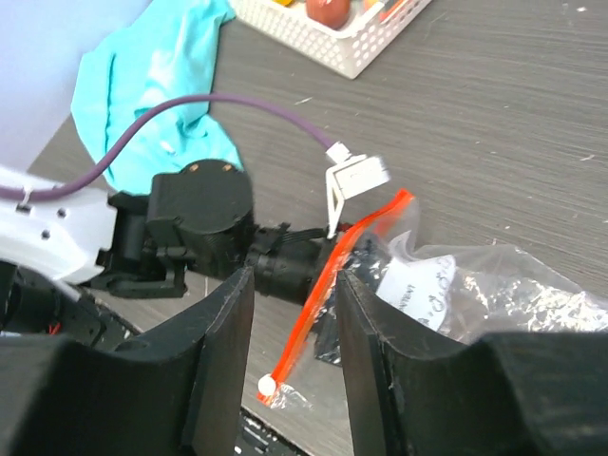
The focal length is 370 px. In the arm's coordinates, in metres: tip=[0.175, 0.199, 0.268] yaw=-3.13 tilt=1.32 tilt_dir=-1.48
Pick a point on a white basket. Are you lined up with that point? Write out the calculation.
White basket: pixel (349, 49)
Spot straight below the gripper: (373, 354)
Offset right in the picture ≈ 0.007 m (measured parallel to the ground, though from here the point appears left of the landing spot)
Offset up in the picture ≈ 0.352 m
Picture right, in the arm's axes = (cos(yaw), sin(yaw)) = (cos(-3.13), sin(-3.13)) = (-1.000, -0.012)
Picture up, in the arm's axes = (-sin(yaw), cos(yaw)) = (0.012, -1.000)
Move = offset right * picture right + offset up * picture up = 0.007 * (-1.000, -0.012) + 0.352 * (0.012, -1.000) = (-0.003, -0.352) m
Goal = tip + move = (0.175, 0.199) + (-0.003, -0.352) = (0.172, -0.153) m
Length of the move = sqrt((-0.003)^2 + (-0.352)^2) = 0.352 m
Lined up (within 0.02 m)? 0.352 >= 0.02, so no
